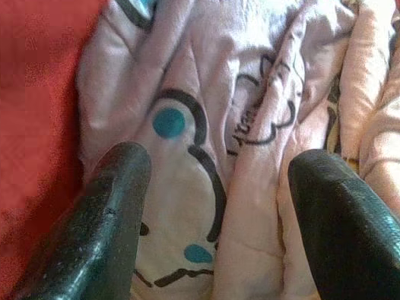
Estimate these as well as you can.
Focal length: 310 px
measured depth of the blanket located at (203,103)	24 centimeters
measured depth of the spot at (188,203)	26 centimeters
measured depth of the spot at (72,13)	18 centimeters
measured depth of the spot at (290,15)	28 centimeters
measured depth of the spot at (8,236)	22 centimeters
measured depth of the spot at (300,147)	23 centimeters
